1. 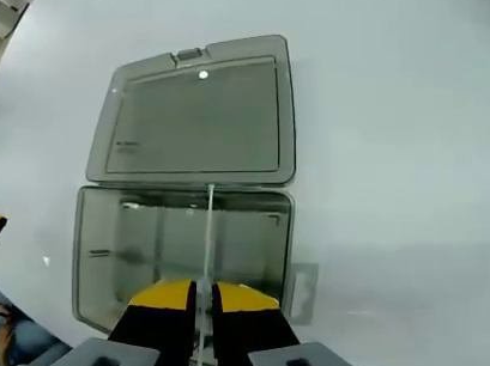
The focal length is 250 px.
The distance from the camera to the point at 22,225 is 0.249 m.
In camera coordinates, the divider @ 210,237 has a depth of 0.183 m.
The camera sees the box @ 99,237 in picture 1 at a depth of 0.185 m.
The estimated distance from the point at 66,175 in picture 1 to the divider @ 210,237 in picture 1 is 0.191 m.
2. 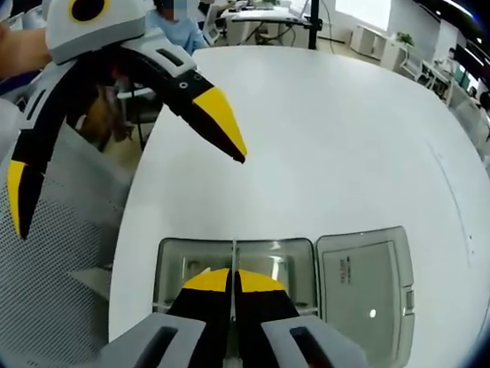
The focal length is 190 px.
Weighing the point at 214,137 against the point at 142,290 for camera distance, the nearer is the point at 214,137.
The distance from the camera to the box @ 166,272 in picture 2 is 0.124 m.
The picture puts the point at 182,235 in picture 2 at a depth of 0.176 m.
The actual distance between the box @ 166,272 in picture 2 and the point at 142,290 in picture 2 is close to 0.057 m.
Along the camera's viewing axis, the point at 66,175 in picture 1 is 0.237 m out.
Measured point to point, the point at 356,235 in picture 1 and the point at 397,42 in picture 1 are 0.173 m apart.
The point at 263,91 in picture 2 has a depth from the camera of 0.320 m.
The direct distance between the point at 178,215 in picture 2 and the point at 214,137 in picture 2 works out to 0.112 m.
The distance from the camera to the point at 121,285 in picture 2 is 0.142 m.
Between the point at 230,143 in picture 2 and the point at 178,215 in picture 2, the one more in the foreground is the point at 230,143 in picture 2.
